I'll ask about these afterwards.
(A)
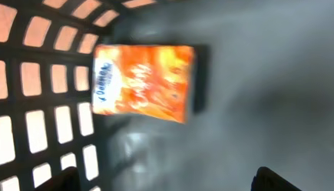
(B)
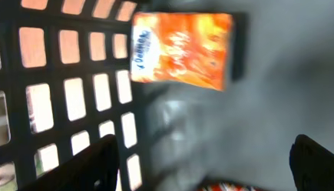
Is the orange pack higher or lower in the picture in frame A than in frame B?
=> lower
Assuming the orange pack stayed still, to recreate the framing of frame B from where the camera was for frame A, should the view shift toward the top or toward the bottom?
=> toward the bottom
